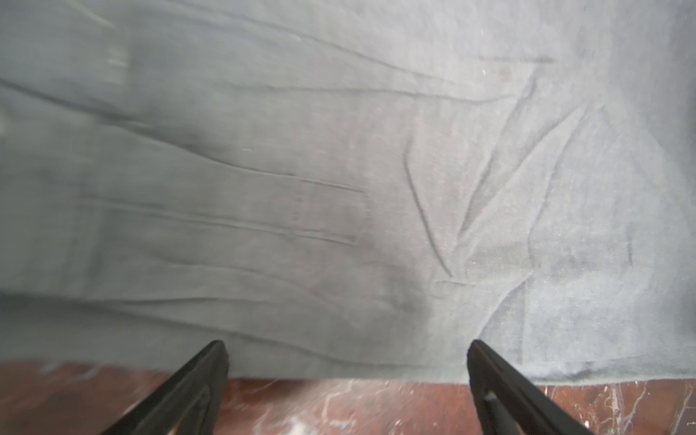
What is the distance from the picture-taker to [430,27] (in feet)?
0.404

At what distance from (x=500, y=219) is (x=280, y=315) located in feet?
0.408

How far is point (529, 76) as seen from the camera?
143 mm

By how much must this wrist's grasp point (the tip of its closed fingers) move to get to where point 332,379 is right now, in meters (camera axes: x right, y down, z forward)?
(-0.006, 0.022, 0.024)

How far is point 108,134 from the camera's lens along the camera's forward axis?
9.2 centimetres

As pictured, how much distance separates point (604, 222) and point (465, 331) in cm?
12.2

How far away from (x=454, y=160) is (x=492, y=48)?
0.065m

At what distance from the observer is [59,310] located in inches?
3.51

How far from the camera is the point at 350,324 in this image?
0.120m

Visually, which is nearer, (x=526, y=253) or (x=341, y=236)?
(x=341, y=236)

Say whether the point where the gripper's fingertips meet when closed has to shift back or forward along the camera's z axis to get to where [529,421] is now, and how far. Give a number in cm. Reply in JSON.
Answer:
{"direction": "back", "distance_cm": 3.2}

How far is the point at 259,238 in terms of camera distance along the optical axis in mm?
108

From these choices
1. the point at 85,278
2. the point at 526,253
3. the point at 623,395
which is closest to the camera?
the point at 85,278

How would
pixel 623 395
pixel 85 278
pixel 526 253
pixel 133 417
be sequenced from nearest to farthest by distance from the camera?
pixel 133 417, pixel 85 278, pixel 526 253, pixel 623 395

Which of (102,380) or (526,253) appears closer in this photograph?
(102,380)

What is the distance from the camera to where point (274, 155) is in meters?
0.108

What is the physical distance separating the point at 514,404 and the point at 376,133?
0.344 ft

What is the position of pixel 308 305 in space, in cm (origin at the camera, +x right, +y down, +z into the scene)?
(-1.8, 3.9, 11.4)

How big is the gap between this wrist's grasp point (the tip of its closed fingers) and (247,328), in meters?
0.045

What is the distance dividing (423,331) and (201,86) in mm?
150

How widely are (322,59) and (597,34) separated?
0.191 metres

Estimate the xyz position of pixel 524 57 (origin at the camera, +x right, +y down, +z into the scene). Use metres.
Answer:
(0.104, -0.087, 0.142)

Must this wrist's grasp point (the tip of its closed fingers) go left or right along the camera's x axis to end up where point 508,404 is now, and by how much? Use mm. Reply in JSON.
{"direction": "right", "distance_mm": 47}

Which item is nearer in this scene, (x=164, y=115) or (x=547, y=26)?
(x=164, y=115)

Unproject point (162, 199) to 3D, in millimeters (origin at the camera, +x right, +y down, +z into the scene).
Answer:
(-74, -7, 97)

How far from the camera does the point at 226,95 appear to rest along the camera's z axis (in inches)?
4.00

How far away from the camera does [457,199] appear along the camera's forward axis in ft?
0.421
